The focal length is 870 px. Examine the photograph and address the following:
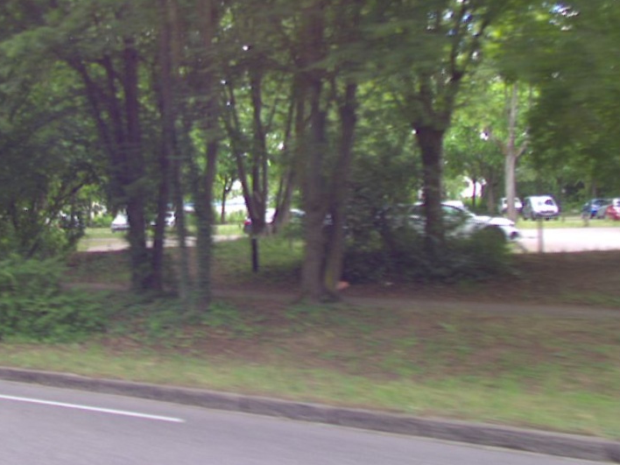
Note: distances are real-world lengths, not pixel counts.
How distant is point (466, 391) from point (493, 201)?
399 inches

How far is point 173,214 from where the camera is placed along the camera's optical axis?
15287 millimetres

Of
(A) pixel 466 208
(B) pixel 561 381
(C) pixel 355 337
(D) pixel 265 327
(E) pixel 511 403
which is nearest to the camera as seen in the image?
(E) pixel 511 403

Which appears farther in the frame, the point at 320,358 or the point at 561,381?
the point at 320,358

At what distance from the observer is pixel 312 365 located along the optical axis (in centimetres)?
1128

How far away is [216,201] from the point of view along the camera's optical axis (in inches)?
529

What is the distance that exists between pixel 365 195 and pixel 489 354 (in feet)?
27.0

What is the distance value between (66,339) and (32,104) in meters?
7.61

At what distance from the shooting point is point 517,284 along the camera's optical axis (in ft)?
60.9

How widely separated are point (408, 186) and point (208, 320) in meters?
7.78

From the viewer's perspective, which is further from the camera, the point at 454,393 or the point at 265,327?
the point at 265,327

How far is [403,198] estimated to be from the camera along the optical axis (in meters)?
19.8

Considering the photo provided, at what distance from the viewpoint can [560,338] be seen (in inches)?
443

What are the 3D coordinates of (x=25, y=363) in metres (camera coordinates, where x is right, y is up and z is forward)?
(-3.80, -1.73, 11.34)

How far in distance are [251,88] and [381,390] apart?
9.26m

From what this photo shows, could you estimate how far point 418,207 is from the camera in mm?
20269

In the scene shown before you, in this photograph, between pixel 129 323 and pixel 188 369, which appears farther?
pixel 129 323

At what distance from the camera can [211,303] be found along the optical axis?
13.4m

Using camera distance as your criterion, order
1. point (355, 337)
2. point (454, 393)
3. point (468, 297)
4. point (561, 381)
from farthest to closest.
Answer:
point (468, 297) → point (355, 337) → point (561, 381) → point (454, 393)

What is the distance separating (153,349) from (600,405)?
6.25m

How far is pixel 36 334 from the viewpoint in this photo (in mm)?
13251

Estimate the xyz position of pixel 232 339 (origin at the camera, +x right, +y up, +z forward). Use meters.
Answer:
(-1.13, -1.50, 12.71)

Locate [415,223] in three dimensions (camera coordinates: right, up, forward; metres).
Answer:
(2.17, 0.18, 19.78)
